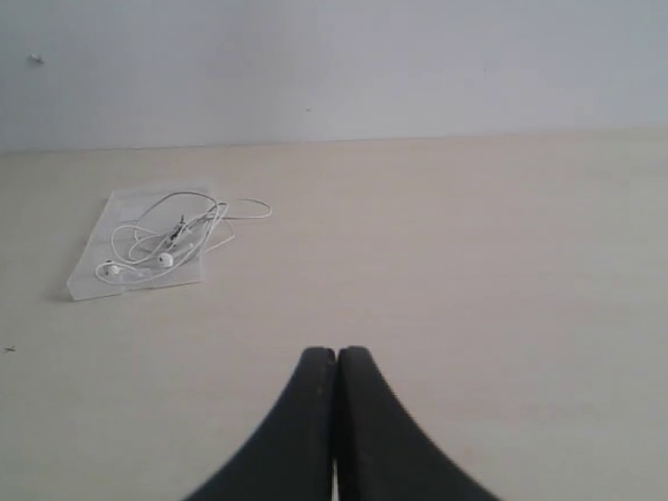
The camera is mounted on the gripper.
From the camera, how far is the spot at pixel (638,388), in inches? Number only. 14.0
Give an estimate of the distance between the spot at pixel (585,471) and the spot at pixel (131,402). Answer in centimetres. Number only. 27.6
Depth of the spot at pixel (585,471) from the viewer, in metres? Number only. 0.312
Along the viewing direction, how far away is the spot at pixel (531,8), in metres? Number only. 0.598
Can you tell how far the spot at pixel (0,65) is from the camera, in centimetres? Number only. 69.4
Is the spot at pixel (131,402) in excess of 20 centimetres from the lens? Yes
